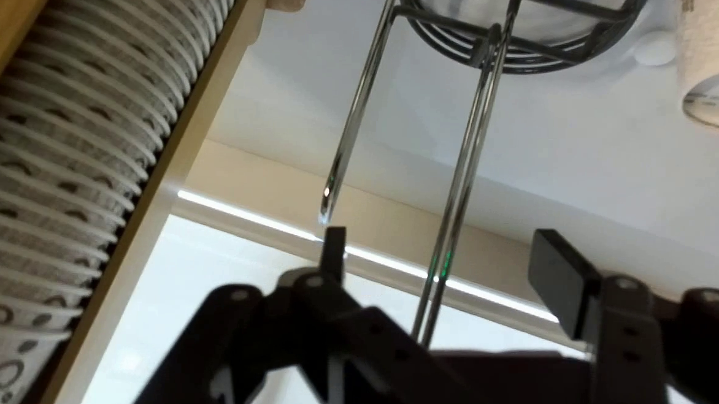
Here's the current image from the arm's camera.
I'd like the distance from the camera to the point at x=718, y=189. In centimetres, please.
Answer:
about 48.8 centimetres
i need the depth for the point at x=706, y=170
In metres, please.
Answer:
about 0.463 metres
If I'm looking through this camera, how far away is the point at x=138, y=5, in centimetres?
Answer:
about 21.9 centimetres
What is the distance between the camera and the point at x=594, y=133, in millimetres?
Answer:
about 464 millimetres
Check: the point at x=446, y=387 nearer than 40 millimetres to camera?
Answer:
no
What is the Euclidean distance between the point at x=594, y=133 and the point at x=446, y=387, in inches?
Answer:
about 18.1 inches
